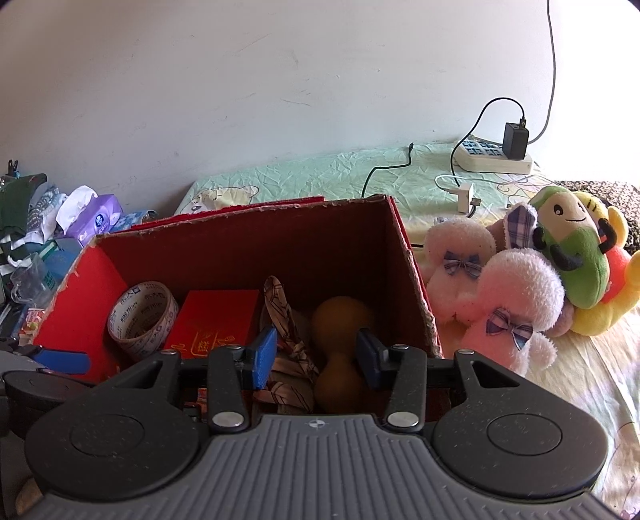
Which has the lower depth value, point (484, 412) or point (93, 91)?

point (484, 412)

camera to point (423, 125) distance pls
Report lengths in metres. Number only.

0.585

I need to know which of point (359, 94) and point (556, 157) is farther from the camera.

point (556, 157)

